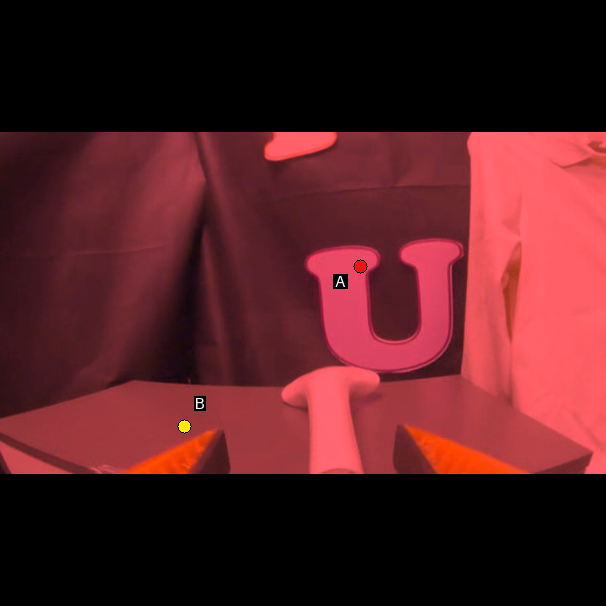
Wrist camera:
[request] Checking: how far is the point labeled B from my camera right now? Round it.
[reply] The point labeled B sits about 12 inches away.
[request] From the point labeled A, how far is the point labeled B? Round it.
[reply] Just about 19 inches.
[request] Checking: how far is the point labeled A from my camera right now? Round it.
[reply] The depth is 27 inches.
